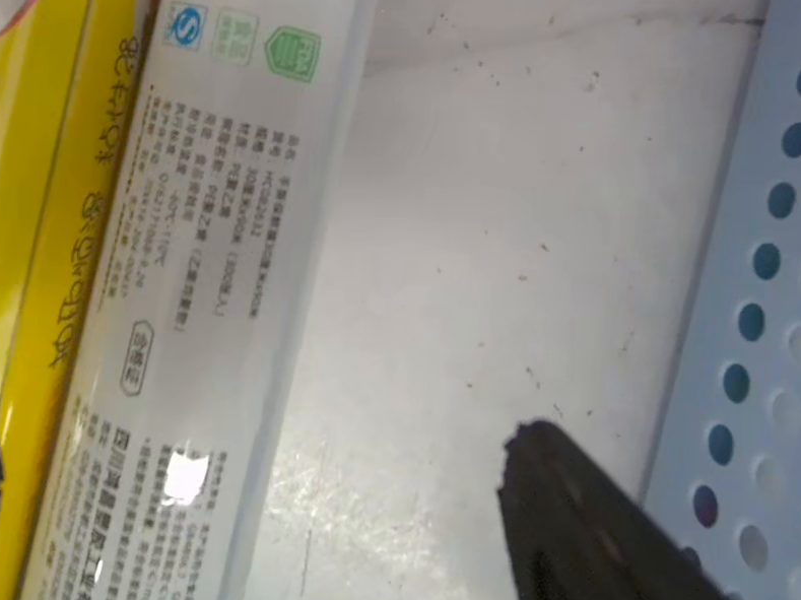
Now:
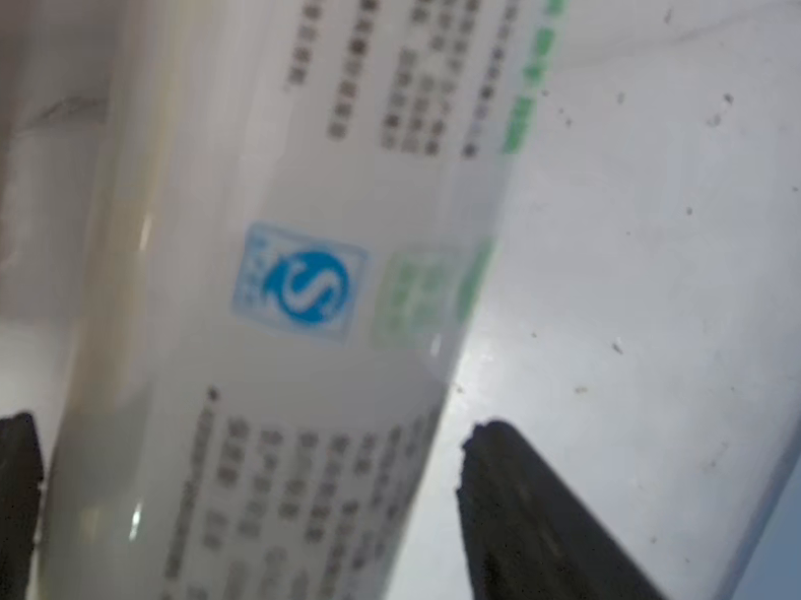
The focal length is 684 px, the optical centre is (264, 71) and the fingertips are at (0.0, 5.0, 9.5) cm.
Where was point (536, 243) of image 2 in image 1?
[481, 165]
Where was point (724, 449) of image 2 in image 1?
[631, 336]
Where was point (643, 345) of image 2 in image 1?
[562, 247]
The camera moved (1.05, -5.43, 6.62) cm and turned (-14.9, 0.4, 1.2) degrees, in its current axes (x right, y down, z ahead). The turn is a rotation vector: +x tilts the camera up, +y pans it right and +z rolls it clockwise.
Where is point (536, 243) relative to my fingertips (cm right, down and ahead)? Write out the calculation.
Match in image 1: (481, 165)
Lens distortion: small
Without the rotation = (481, 165) rotated by (14.9, -0.4, -1.2) degrees = (476, -18)
Parallax in y = -18 - 243 = -261 px
Pixels from centre = -18 - 71 = -89 px
Depth = (focal length * move down - pixels from centre * move ahead) / parallax = (684 * (-5.43) - (-89) * 6.62) / (-261) = (-3714.12 - (-589.18)) / (-261) = -3124.94 / (-261) = 12.0 cm
Right of the camera ~ 4.8 cm
Down from the camera ~ 2.8 cm
Offset = (right, down, depth) - fingertips = (4.8, 2.8, 12.0) - (0.0, 5.0, 9.5) = (4.8, -2.2, 2.5) cm
Is that point where the fingertips would close? no
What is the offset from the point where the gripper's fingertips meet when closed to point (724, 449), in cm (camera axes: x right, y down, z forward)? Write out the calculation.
Match in image 1: (631, 336)
Lens distortion: small
Without the rotation = (631, 336) rotated by (14.9, -0.4, -1.2) degrees = (606, 139)
Parallax in y = 139 - 449 = -310 px
Pixels from centre = 139 - 71 = 68 px
Depth = (focal length * move down - pixels from centre * move ahead) / parallax = (684 * (-5.43) - 68 * 6.62) / (-310) = (-3714.12 - 450.16) / (-310) = -4164.28 / (-310) = 13.4 cm
Right of the camera ~ 9.1 cm
Down from the camera ~ 7.0 cm
Offset = (right, down, depth) - fingertips = (9.1, 7.0, 13.4) - (0.0, 5.0, 9.5) = (9.1, 2.0, 3.9) cm
Is that point where the fingertips would close? no
